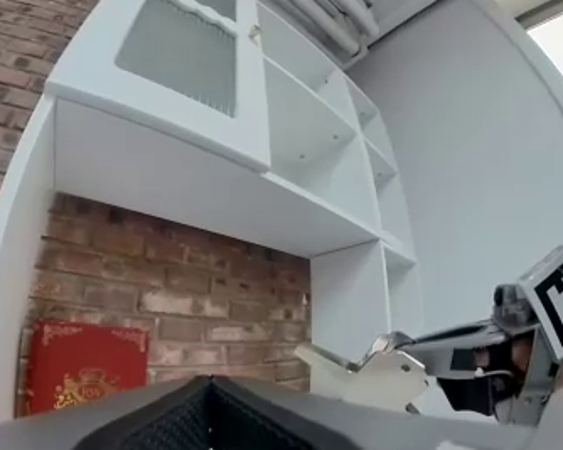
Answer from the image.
depth reading for the point at <280, 221> (cm): 54
the point at <154, 91> distance to camera (cm): 26
camera depth of the point at <348, 316> (cm): 65
further back: the point at <176, 211> or the point at <231, 447>: point at <176, 211>
estimated 3D distance, the point at <348, 316> to the point at <280, 221> (cm): 32
direct distance the point at <204, 206>–the point at <176, 211> (cm): 6
the point at <204, 206> z distance from camera (cm): 46
